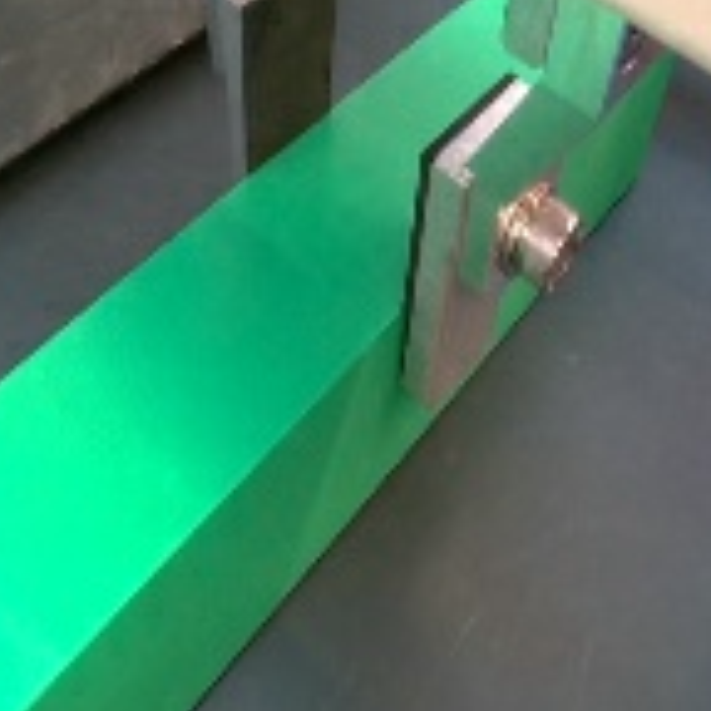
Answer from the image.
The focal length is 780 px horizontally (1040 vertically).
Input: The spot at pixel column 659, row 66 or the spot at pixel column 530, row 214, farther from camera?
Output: The spot at pixel column 659, row 66.
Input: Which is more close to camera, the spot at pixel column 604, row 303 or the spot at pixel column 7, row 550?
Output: The spot at pixel column 7, row 550.
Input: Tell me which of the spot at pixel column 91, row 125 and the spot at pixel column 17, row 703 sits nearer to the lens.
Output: The spot at pixel column 17, row 703.
